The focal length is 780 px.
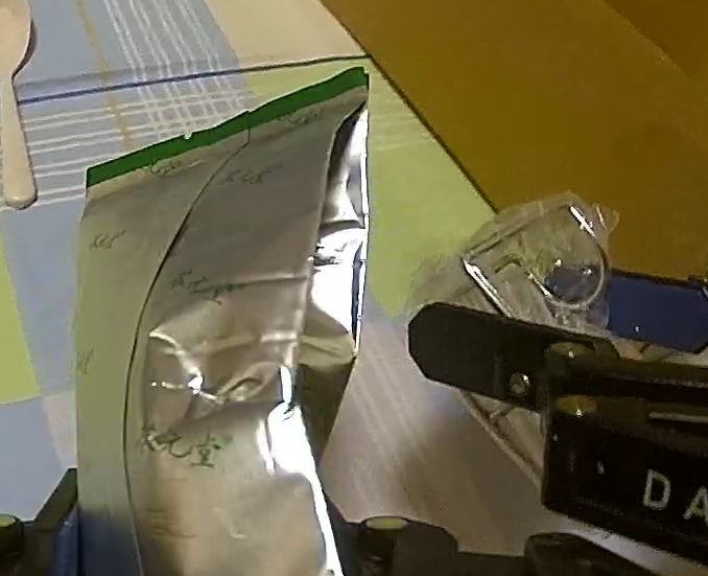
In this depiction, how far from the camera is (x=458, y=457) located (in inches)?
11.75

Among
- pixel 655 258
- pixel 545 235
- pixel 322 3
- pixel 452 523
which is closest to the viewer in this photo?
pixel 545 235

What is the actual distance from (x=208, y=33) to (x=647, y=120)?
0.26 meters

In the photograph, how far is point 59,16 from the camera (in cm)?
40.8

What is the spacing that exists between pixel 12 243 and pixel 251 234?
23.3 centimetres

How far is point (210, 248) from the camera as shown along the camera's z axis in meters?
0.11

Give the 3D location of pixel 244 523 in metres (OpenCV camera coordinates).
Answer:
(-0.014, 0.032, 0.102)

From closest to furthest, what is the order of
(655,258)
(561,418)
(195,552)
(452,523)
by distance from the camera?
(195,552), (561,418), (452,523), (655,258)

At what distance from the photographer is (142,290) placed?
11.3cm

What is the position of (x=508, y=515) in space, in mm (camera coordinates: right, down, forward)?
(62, 86, 288)

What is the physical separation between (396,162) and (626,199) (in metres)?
0.13

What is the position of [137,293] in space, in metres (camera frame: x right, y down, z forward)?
(-0.032, 0.001, 0.113)

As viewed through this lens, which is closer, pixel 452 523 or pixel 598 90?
pixel 452 523

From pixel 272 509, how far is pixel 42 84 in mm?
335

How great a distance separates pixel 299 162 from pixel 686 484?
76 millimetres

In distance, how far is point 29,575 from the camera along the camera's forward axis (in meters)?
0.09

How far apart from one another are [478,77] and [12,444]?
0.886 feet

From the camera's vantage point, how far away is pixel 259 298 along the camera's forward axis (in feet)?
0.36

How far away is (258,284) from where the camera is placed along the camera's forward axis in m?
0.11

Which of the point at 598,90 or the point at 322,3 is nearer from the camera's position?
the point at 598,90

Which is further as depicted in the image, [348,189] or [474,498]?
[474,498]

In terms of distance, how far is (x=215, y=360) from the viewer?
0.354 feet

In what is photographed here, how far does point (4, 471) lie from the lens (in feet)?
0.80
